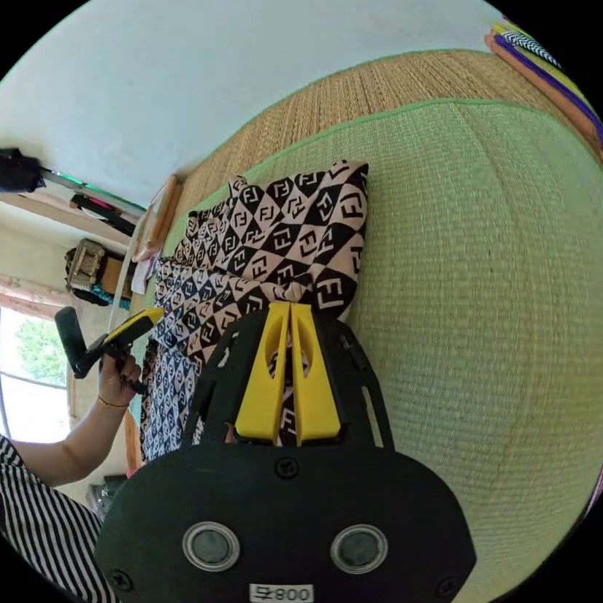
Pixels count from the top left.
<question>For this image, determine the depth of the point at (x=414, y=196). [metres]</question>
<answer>Approx. 0.15 m.</answer>
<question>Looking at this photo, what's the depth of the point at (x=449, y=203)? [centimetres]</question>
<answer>Approx. 13 cm.</answer>
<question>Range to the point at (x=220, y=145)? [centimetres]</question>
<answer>Approx. 48 cm.</answer>
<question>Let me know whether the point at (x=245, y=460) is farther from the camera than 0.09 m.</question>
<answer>Nope.</answer>
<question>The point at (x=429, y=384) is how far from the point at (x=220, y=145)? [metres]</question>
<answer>Approx. 0.71 m.</answer>
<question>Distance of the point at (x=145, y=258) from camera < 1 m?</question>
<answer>Yep.</answer>
